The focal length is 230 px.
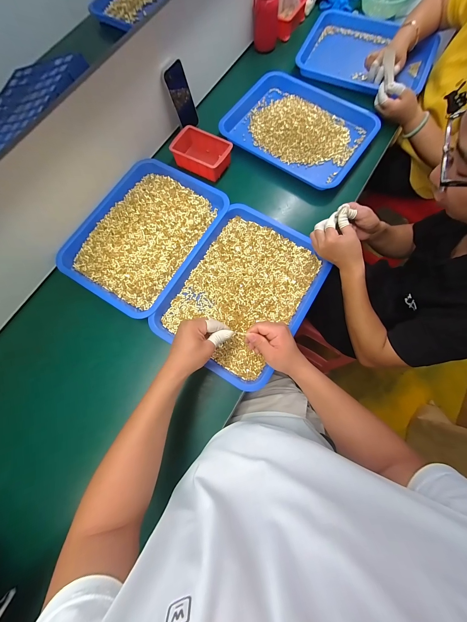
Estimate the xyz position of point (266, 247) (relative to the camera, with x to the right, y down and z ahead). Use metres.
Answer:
(0.082, -0.160, 0.568)

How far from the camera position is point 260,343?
1.402 ft

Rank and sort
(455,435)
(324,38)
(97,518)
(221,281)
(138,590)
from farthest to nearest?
(455,435), (324,38), (221,281), (97,518), (138,590)

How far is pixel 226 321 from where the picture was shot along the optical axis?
521 mm

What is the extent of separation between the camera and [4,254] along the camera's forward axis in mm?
575

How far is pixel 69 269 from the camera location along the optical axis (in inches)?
22.17

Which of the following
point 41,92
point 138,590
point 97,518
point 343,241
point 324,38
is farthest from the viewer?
point 324,38

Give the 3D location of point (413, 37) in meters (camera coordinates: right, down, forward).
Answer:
(0.518, -0.788, 0.654)

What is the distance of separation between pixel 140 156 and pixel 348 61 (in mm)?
731

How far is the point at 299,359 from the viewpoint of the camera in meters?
0.421

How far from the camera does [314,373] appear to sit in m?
0.418

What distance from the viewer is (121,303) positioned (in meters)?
0.534

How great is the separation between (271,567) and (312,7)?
55.60 inches

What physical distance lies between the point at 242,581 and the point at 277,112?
36.25 inches

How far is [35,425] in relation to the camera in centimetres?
52.5

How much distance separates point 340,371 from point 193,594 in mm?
1324

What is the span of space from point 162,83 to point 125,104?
0.107 metres

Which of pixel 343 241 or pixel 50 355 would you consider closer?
pixel 343 241

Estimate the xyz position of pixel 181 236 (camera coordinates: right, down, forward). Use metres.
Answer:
(-0.130, -0.186, 0.567)

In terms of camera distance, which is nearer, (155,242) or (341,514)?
(341,514)

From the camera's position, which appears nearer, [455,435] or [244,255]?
[244,255]

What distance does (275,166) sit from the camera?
2.081 ft

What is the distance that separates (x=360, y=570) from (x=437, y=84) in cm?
109.4
